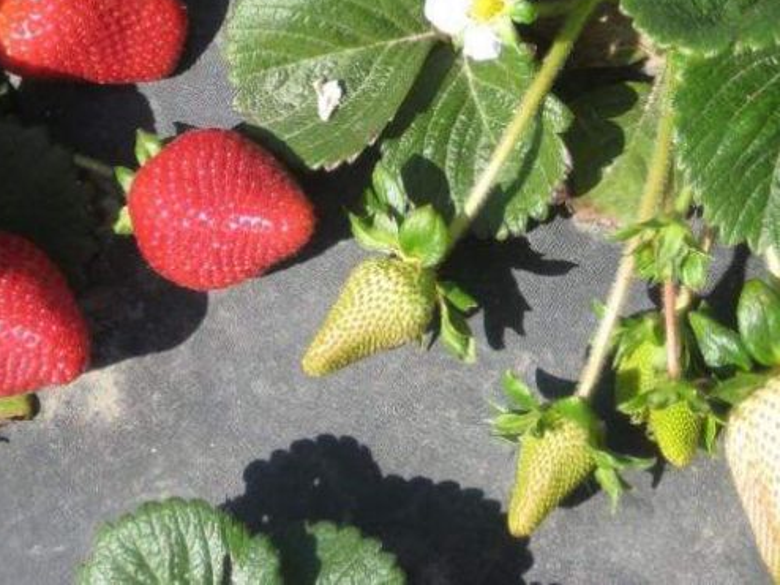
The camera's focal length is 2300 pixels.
- I want to know how far the ripe red strawberry at (82, 10) is from the green stem at (630, 247). I need it in centimeters. Round it. Just the number.
= 14
- Quick one: depth of the unripe green strawberry at (373, 313), in centimeters? Round it. Just the number.
= 49
- i need the depth for the spot at (324, 446)
I need it in centimeters. Round it. Just the number.
= 52
- So how far away from us is the ripe red strawberry at (82, 10) in this picture, in centimeters? Round it. Just the number.
= 53
- What's the range from the camera to the green stem at (630, 247), in centimeters? Round it. Just the number.
= 50
- How far does the camera sit from the spot at (123, 143), in centimeters? Round it. Just the number.
= 55
